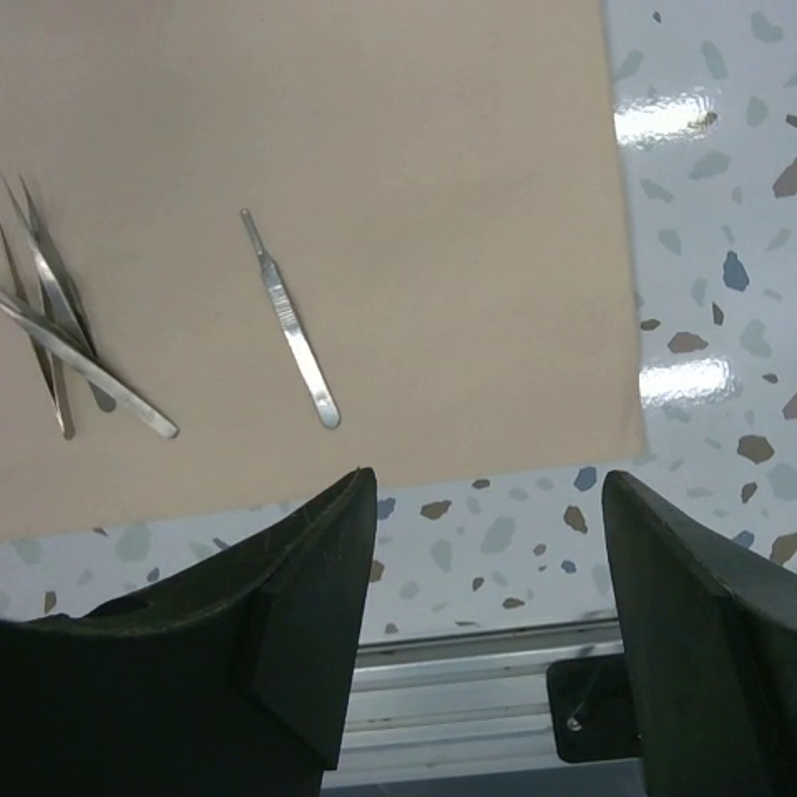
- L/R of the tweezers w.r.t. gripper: left
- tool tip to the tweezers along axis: 6.9 in
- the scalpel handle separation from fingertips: 9.6 in
